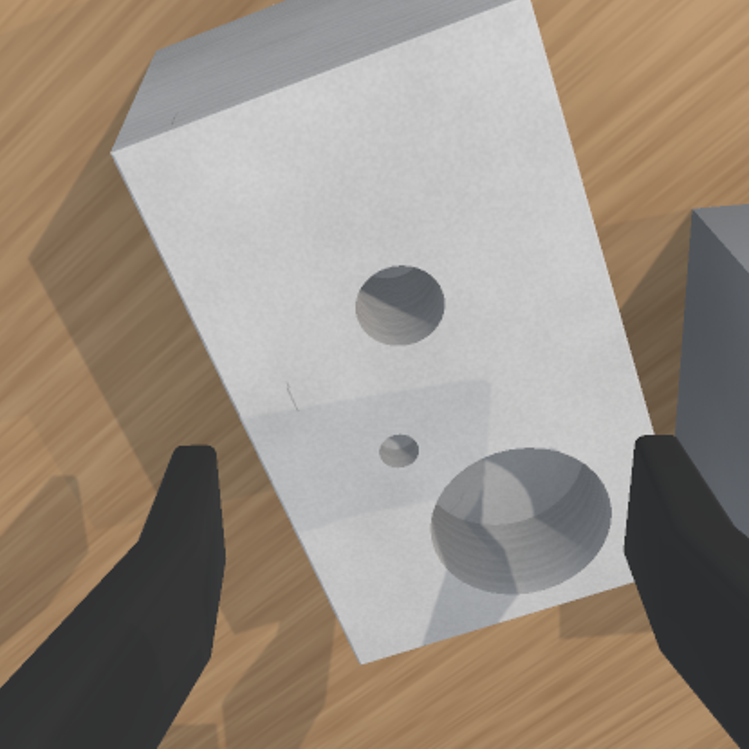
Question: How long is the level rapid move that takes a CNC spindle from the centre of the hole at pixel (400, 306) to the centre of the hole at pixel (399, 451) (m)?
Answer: 0.029 metres

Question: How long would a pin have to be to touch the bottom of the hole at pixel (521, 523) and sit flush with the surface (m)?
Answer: 0.022 metres

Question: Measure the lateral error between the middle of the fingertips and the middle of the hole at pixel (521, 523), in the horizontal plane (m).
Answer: 0.031 metres

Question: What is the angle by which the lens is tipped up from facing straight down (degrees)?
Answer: 30°

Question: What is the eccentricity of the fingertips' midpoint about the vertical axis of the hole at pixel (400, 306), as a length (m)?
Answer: 0.023 metres

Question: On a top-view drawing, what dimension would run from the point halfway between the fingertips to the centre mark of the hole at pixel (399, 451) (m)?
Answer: 0.007 metres

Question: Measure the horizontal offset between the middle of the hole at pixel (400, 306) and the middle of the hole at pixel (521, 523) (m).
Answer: 0.051 metres

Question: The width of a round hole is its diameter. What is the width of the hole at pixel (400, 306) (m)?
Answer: 0.015 metres

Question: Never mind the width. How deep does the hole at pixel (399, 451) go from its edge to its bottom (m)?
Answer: 0.006 metres

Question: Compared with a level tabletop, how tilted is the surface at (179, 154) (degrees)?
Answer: 0°

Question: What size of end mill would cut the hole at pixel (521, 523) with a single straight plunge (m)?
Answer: 0.034 metres

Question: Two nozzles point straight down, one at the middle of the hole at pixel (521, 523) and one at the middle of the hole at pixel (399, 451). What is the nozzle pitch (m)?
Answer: 0.029 metres

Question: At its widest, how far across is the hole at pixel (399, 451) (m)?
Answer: 0.007 metres

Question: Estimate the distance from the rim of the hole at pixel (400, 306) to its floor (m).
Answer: 0.027 metres

